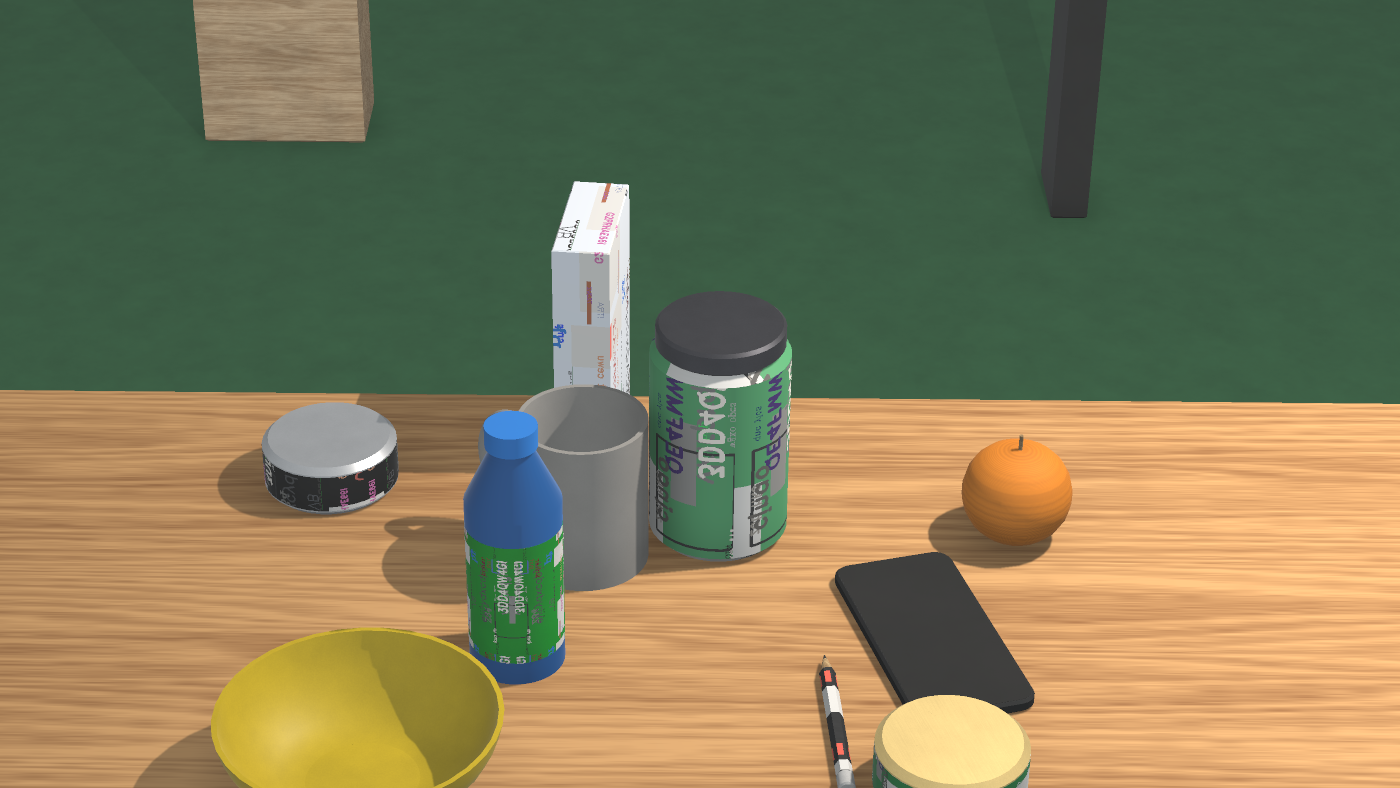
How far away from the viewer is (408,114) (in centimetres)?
435.5

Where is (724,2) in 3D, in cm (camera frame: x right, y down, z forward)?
(4.2, -66.5, 473.4)

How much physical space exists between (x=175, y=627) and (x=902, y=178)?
2654 millimetres

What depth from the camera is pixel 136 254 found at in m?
3.963

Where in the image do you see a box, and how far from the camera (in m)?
(592, 288), 1.721 m

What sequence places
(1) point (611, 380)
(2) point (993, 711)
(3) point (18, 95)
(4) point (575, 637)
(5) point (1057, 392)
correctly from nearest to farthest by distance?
(2) point (993, 711), (4) point (575, 637), (1) point (611, 380), (5) point (1057, 392), (3) point (18, 95)

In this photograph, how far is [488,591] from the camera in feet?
5.163

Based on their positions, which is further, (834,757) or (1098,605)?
(1098,605)

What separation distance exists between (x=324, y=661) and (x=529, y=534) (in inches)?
5.39

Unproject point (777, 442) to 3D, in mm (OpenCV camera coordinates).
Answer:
(47, 29, 1679)

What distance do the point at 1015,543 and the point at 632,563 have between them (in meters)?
0.236

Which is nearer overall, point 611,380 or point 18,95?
point 611,380

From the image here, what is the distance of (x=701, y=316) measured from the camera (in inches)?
65.71

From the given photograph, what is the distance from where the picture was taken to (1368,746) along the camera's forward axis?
1564 mm

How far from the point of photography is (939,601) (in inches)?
65.49

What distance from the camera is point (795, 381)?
145.17 inches

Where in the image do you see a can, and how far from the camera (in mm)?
(950,746), 1505 mm

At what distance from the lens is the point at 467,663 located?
1.546m

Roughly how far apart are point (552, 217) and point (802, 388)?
1.924 ft
